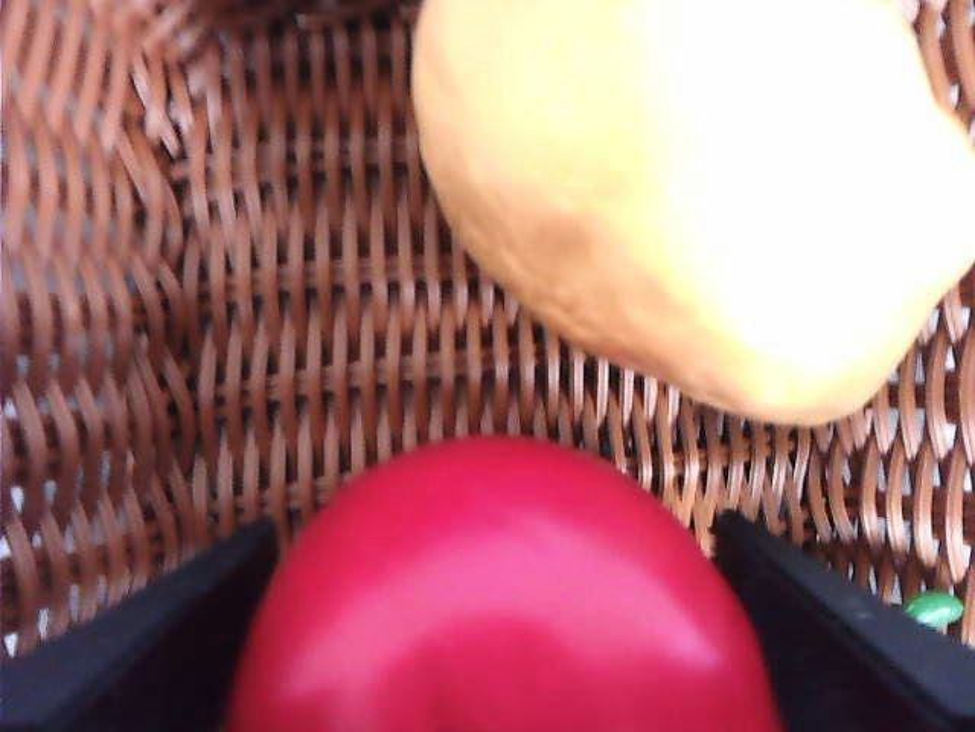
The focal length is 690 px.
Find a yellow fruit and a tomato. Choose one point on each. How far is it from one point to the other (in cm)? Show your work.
Yellow fruit: pixel (722, 191), depth ≈ 9.0 cm
Tomato: pixel (489, 583), depth ≈ 7.7 cm
Offset across the image ≈ 5.6 cm
Depth offset = 9.0 - 7.7 = 1.3 cm
Straight-line distance = √(offset across the image² + depth offset²) = √(5.6² + 1.3²) = 5.7 cm
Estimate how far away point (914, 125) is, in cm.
9.5
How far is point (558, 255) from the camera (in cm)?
9.3
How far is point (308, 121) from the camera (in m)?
0.14
